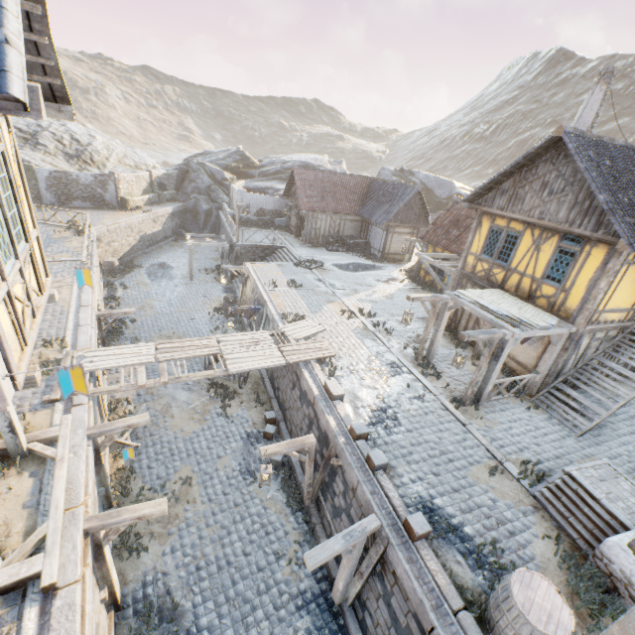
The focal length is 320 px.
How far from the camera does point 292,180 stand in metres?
28.9

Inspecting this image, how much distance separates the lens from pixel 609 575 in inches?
252

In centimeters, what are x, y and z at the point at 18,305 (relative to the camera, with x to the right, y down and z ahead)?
(-410, -17, 436)

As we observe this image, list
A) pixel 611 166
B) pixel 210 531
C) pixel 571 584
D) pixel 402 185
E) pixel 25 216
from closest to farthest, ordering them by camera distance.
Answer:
1. pixel 25 216
2. pixel 571 584
3. pixel 210 531
4. pixel 611 166
5. pixel 402 185

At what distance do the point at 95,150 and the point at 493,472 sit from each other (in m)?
45.1

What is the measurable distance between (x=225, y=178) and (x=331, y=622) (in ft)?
133

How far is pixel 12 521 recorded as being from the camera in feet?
20.0

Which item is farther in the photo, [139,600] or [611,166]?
[611,166]

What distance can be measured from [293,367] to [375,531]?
21.8 ft

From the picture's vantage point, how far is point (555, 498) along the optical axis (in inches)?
312

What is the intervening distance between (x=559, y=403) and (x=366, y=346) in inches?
283

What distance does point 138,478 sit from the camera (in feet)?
34.6

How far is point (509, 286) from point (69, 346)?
1682cm

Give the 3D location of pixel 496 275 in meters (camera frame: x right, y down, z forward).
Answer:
(7.74, -1.82, 13.72)

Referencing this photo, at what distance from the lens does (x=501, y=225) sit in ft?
44.0

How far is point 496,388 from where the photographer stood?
40.3 ft

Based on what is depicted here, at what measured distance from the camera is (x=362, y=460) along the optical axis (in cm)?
834

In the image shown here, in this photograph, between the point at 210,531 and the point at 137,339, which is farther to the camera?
the point at 137,339

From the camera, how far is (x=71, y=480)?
6781mm

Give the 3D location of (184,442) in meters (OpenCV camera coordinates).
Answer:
(-5.07, 4.73, 12.05)

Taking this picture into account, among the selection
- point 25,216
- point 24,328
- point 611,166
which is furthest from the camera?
point 611,166

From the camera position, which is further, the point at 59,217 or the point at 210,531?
the point at 59,217

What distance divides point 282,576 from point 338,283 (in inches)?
596
